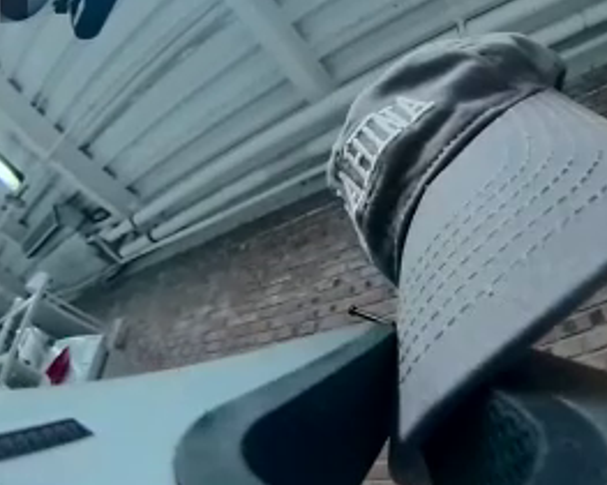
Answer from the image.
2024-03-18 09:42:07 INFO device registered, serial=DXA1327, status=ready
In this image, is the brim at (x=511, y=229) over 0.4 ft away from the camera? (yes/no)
No.
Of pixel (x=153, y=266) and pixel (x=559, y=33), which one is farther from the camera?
Pixel (x=153, y=266).
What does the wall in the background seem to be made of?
The wall seems to be made of bricks.
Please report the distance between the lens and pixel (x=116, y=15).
5.2 ft.
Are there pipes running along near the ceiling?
Yes, there are pipes running along near the ceiling.
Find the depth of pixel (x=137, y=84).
6.4 ft.
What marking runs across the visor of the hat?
Rows of curved stitching run across the visor.
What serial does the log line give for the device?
The log line gives the serial as DXA1327.
